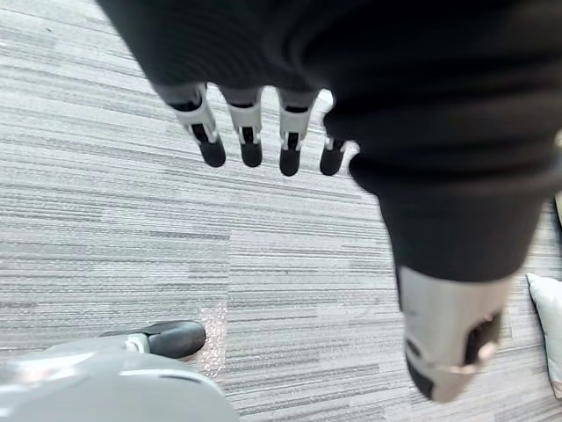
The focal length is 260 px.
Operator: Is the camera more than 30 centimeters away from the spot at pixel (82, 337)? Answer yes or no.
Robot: Yes
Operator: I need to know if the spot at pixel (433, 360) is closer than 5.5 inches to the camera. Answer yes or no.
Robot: Yes
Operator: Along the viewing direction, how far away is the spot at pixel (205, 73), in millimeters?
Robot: Roughly 78 millimeters
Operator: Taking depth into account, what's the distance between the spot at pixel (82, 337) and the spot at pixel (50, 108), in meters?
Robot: Roughly 0.440 meters
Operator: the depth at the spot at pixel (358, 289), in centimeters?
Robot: Roughly 69.2 centimeters
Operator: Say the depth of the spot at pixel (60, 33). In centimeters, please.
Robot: Roughly 55.3 centimeters
